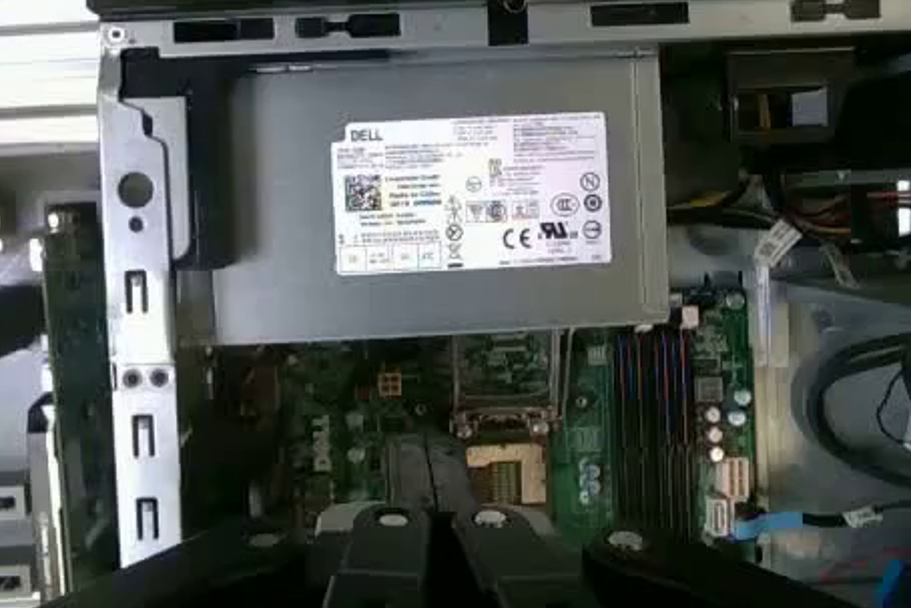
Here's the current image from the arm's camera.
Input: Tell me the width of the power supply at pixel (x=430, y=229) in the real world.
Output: 77 mm.
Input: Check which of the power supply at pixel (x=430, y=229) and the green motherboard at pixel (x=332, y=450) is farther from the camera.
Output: The green motherboard.
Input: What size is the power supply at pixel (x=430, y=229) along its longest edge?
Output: 121 mm.
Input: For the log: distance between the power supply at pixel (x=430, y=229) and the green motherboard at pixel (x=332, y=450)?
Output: 180 mm.
